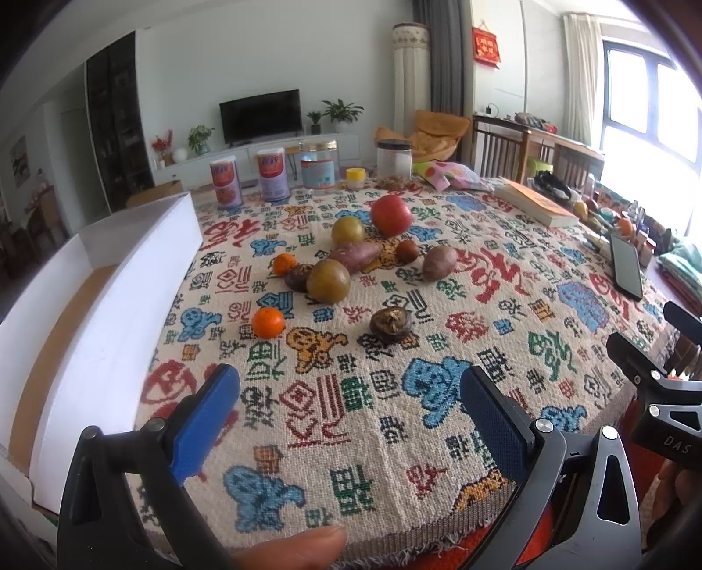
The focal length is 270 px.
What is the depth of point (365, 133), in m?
2.657
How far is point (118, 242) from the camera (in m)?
0.386
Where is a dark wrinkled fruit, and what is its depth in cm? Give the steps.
Location: (391, 324)
Endpoints: (370, 328), (412, 321)
Span in pixels = sqrt((412 - 370)**2 + (328 - 321)**2) = 43 px
Actual span ~ 4.1 cm
Distance = focal length * actual span / span in pixels = 270 * 4.1 / 43 = 25.7 cm
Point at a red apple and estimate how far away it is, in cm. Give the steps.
Location: (391, 215)
Endpoints: (379, 198), (402, 233)
Span in pixels = sqrt((402 - 379)**2 + (233 - 198)**2) = 42 px
Actual span ~ 6.4 cm
Distance = focal length * actual span / span in pixels = 270 * 6.4 / 42 = 41.1 cm
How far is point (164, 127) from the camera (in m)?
2.091
